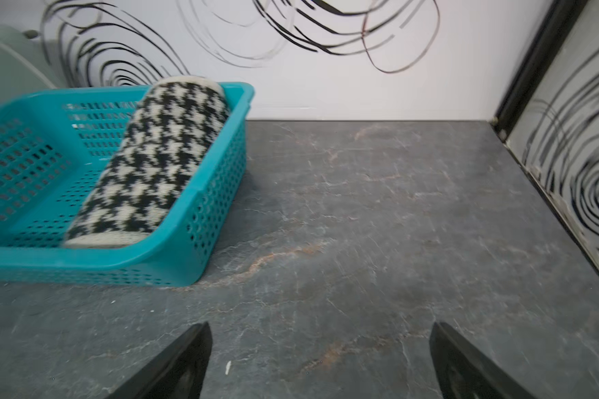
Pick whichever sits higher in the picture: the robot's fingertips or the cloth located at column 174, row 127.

the cloth located at column 174, row 127

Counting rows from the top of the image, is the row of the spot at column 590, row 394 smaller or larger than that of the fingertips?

larger

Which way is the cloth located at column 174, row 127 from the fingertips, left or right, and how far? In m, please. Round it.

left: 0.17 m

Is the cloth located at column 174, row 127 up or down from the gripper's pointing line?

up

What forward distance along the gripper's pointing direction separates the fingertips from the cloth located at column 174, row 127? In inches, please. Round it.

8 in

